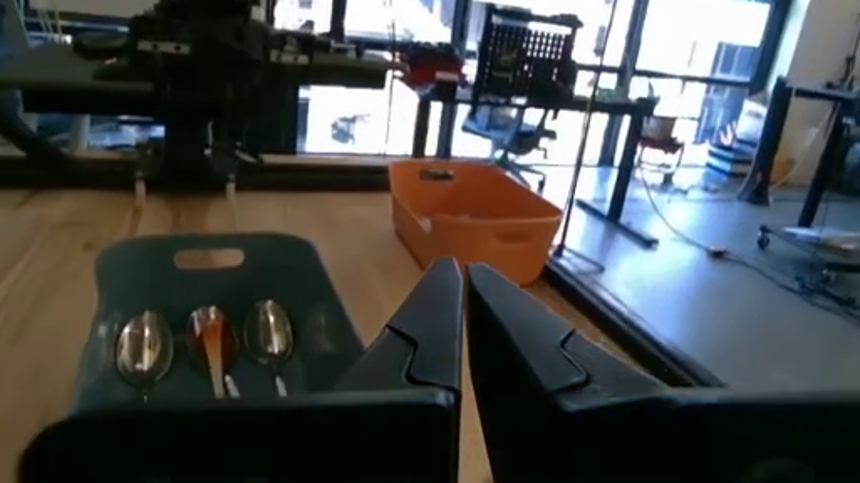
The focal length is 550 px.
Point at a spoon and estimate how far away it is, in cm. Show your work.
Location: (269, 329)
Endpoints: (247, 348), (292, 348)
Size in the image = 292 - 247 = 45 px
True size: about 3.3 cm
Distance from the camera = focal length * true size / size in the image = 550 * 3.3 / 45 = 40.3 cm
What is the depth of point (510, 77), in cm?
247.7
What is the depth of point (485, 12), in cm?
233.2
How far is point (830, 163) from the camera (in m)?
3.21
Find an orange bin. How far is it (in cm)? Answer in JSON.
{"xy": [510, 228], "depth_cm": 50.9}
